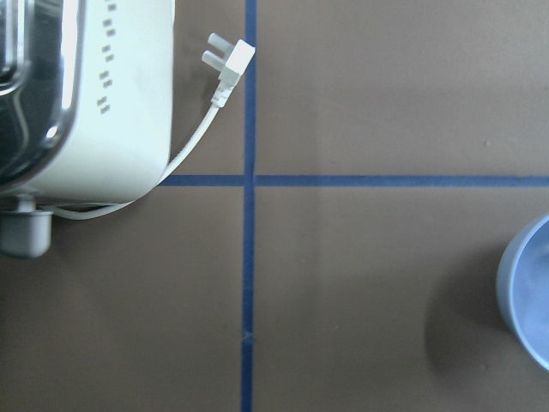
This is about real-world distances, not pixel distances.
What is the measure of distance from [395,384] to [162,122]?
0.960ft

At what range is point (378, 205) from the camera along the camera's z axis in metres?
0.35

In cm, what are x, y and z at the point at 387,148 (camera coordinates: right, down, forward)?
(9.9, -5.2, 35.0)

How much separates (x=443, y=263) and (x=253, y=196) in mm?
175

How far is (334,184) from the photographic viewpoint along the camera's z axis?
350 millimetres

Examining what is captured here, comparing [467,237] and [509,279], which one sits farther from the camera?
[467,237]

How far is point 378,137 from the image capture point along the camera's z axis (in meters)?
0.35

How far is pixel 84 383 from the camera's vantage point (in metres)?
0.35

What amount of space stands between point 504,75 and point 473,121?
4.9 cm

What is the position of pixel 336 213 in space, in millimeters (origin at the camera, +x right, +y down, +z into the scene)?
(54, 4, 350)

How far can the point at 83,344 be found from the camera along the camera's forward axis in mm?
348

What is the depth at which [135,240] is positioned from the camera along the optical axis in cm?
35.0

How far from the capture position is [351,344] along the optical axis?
0.35 metres

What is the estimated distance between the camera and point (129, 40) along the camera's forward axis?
0.772 feet

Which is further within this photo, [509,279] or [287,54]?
[287,54]

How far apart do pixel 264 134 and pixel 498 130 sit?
20.6 centimetres

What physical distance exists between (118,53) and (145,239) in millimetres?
173

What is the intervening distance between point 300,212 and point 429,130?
13.4cm

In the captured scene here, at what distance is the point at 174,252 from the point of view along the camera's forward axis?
1.146ft

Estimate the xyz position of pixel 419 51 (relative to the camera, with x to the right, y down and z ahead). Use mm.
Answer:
(127, -139, 352)

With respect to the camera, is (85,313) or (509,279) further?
(85,313)
